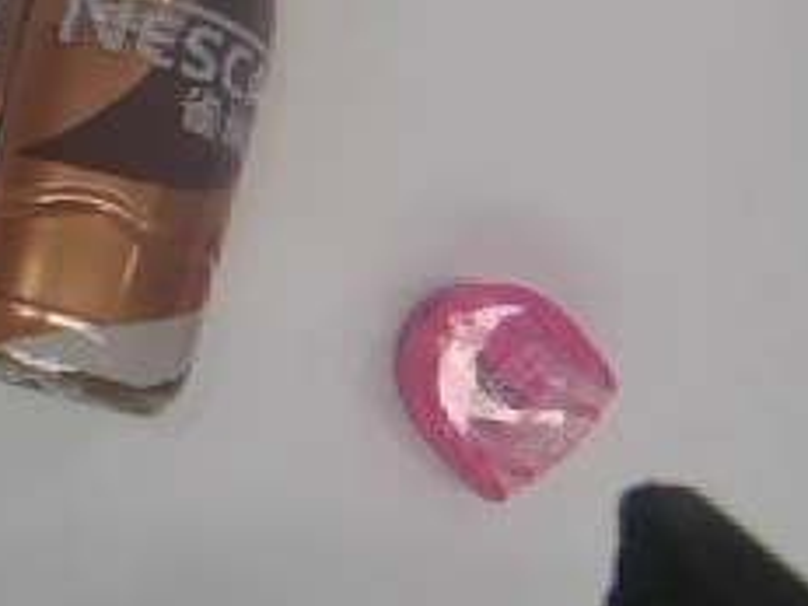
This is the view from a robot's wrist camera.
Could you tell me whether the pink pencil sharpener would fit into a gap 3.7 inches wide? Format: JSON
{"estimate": true}
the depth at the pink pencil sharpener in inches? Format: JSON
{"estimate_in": 13.4}
